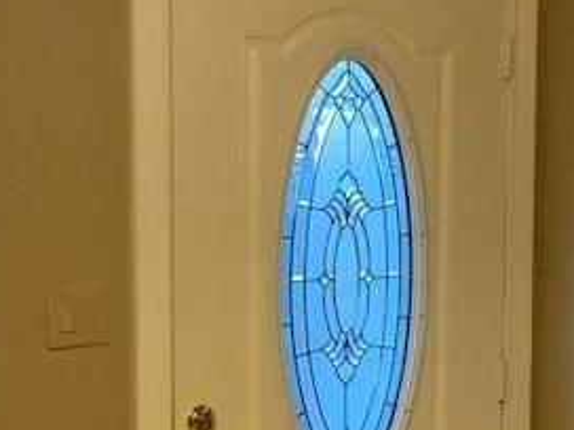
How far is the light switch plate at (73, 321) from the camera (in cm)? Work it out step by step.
Opposite edges: (77, 284), (77, 350)
Physical size ≈ 12.4 cm
Apparent size = 350 - 284 = 66 px
Focal length ≈ 1460 px
Depth = focal length * physical size / apparent size = 1460 * 12.4 / 66 = 274.3 cm
